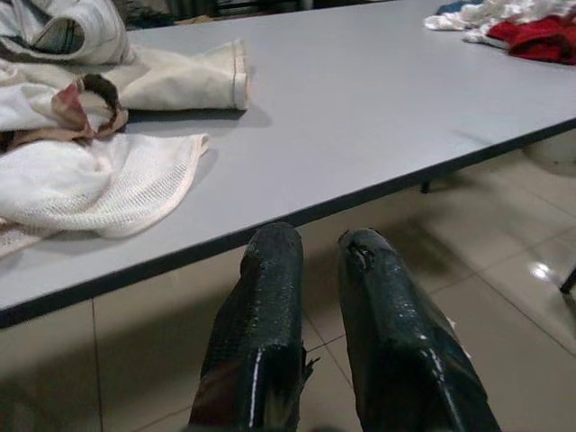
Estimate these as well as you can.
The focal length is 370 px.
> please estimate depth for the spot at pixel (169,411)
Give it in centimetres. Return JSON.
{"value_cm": 82.6}
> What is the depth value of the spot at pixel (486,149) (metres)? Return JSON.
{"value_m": 0.343}
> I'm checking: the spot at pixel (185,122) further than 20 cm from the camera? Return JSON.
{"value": true}
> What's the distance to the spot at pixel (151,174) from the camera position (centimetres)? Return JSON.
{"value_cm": 29.5}
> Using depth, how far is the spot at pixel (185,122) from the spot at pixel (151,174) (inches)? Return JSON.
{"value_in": 4.4}
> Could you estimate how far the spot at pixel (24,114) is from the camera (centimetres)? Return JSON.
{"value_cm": 28.5}
